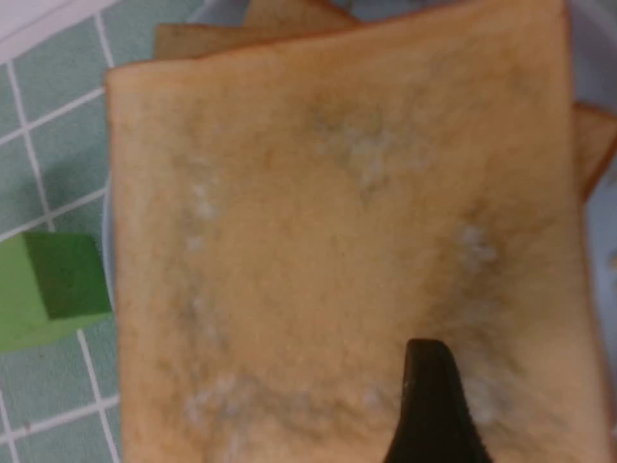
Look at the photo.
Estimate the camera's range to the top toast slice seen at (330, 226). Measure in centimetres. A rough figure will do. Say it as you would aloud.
fifteen centimetres
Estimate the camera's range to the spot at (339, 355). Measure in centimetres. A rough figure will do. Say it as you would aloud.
fifteen centimetres
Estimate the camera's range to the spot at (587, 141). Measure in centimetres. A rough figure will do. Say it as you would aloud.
fifteen centimetres
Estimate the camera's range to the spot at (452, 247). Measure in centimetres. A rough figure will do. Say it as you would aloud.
fourteen centimetres
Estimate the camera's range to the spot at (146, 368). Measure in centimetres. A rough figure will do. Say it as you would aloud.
sixteen centimetres
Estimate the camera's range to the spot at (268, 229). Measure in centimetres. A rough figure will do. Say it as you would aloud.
sixteen centimetres
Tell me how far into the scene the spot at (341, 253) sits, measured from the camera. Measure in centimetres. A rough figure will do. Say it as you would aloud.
fifteen centimetres
